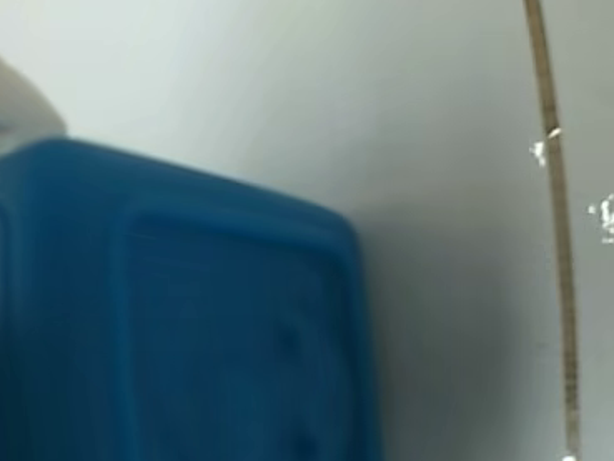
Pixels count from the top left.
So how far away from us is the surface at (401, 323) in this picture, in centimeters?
It's roughly 25 cm from the lens.
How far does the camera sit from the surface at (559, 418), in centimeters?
That's 22 cm.
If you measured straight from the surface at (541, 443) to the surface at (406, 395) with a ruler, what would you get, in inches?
Around 2 in, point to point.
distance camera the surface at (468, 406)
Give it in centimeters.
The surface at (468, 406) sits about 23 cm away.
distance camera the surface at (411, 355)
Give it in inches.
About 10 in from the camera.
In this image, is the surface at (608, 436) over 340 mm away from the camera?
no
